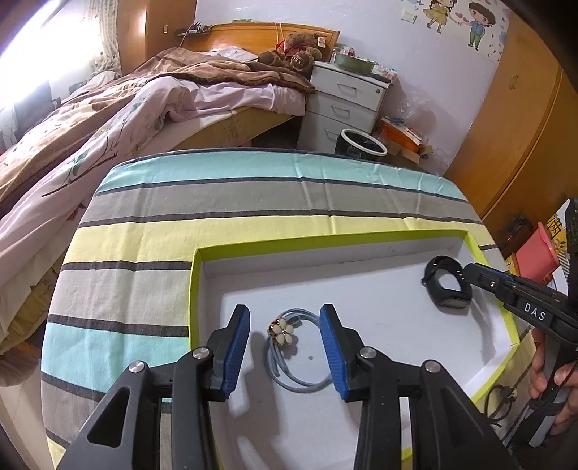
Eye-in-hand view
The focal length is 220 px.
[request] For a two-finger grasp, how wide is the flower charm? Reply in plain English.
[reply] 0.015 metres wide.
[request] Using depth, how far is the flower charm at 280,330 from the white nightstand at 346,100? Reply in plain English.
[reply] It comes to 1.187 metres.
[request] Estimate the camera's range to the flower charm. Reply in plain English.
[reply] I'd say 0.125 metres.
